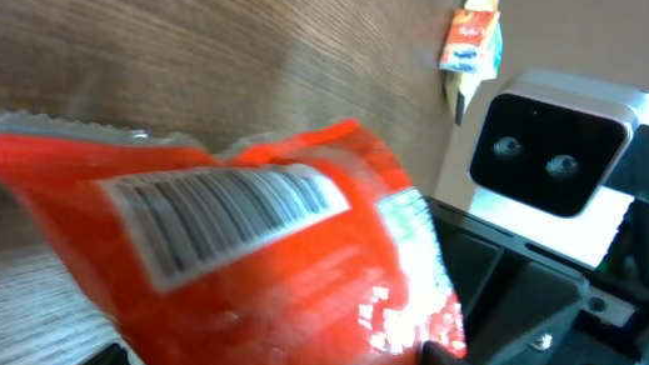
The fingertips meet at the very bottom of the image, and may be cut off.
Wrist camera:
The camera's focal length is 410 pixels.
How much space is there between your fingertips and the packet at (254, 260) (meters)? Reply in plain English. approx 0.026 m
